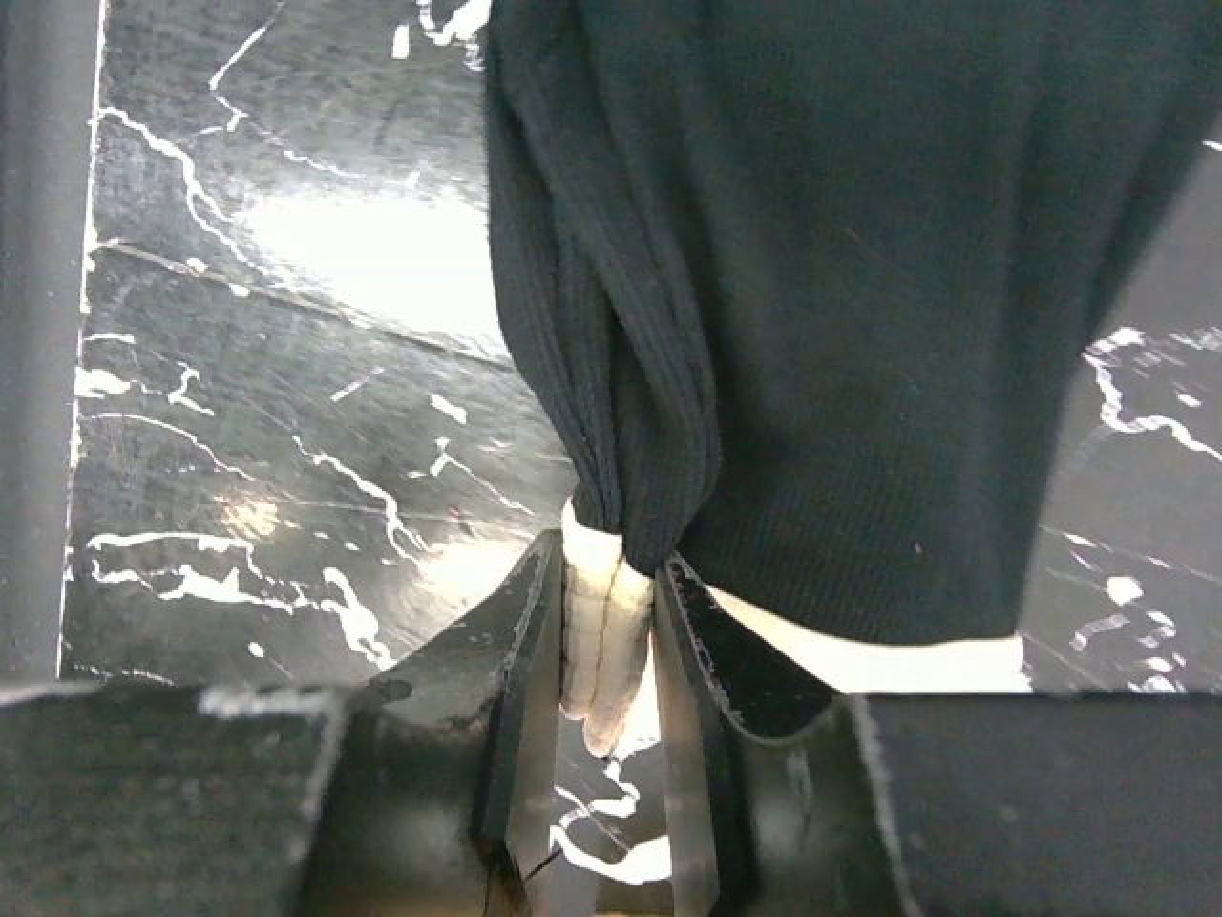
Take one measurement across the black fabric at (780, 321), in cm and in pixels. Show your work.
True span ≈ 12.3 cm
Edge pixels: (501, 321), (1098, 321)
Span in pixels = 1098 - 501 = 597 px
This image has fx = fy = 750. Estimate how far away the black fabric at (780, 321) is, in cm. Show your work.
Distance = focal length * true span / span in pixels = 750 * 12.3 / 597 = 15.5 cm
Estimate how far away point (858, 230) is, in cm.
14.0
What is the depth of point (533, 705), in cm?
10.0
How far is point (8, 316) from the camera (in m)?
0.179
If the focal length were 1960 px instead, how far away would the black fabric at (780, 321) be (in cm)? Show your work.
Distance = focal length * true span / span in pixels = 1960 * 12.3 / 597 = 40.4 cm
